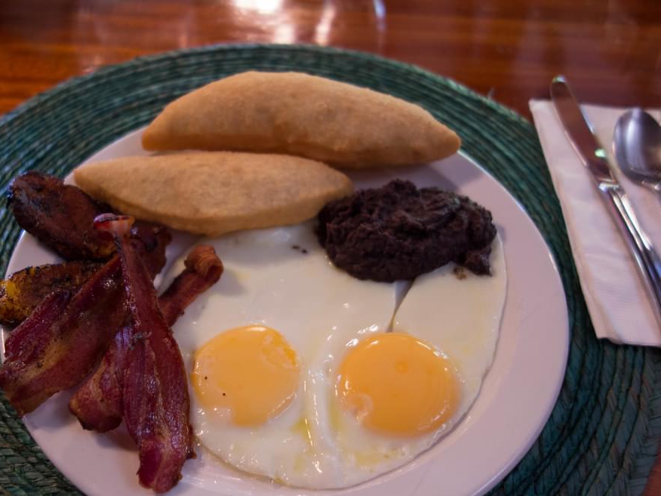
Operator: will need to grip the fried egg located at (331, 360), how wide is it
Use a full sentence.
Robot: In reality, the fried egg located at (331, 360) is 0.124 m wide.
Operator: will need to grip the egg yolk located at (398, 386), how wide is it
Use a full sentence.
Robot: In reality, the egg yolk located at (398, 386) is 0.048 m wide.
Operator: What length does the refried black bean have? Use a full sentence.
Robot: From one end to the other, the refried black bean is roughly 0.080 m.
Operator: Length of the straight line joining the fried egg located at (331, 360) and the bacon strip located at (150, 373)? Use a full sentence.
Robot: Going straight from the fried egg located at (331, 360) to the bacon strip located at (150, 373) covers 0.073 m.
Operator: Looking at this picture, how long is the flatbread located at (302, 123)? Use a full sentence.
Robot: Measured along its longest side, the flatbread located at (302, 123) is about 0.150 m.
